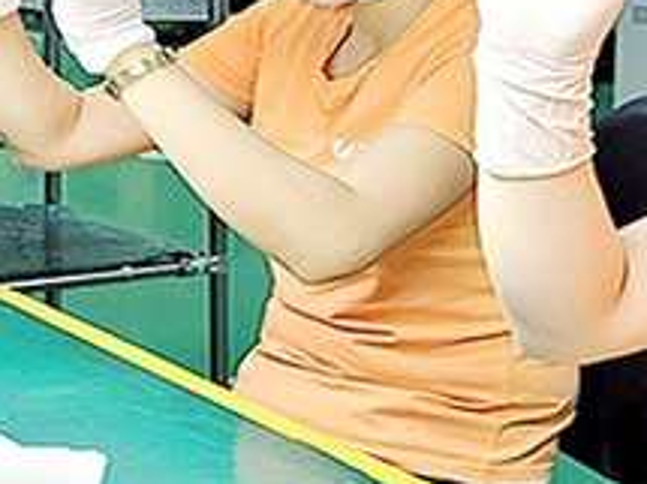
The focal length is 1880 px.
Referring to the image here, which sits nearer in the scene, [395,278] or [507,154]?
[507,154]

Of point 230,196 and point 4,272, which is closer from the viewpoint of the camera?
point 230,196

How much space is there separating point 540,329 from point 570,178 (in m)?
0.14

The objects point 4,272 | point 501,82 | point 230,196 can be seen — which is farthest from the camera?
point 4,272

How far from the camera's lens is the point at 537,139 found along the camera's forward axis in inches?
55.9

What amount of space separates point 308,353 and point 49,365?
12.1 inches

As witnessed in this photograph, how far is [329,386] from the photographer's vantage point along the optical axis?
1.94 metres

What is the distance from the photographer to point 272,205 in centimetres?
183

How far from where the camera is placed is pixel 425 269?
191 centimetres

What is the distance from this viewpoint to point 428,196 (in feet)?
6.01

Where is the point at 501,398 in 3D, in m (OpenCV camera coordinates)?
(0.18, 0.16, 1.89)

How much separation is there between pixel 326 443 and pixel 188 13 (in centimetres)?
264

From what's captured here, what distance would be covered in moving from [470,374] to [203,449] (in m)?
0.41

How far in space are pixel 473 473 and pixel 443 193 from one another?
28cm

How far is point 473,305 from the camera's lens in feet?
6.25

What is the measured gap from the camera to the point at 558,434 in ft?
6.38

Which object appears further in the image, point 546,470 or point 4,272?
point 4,272

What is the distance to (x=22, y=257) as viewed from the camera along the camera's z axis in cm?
331

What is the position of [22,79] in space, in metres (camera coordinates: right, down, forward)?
(-0.35, -0.19, 2.25)

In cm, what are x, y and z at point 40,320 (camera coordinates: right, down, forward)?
(-29, 8, 195)

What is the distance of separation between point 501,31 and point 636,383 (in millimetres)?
642

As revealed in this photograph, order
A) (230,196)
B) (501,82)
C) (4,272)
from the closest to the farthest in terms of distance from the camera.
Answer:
(501,82) → (230,196) → (4,272)

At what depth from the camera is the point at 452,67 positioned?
1.87 metres
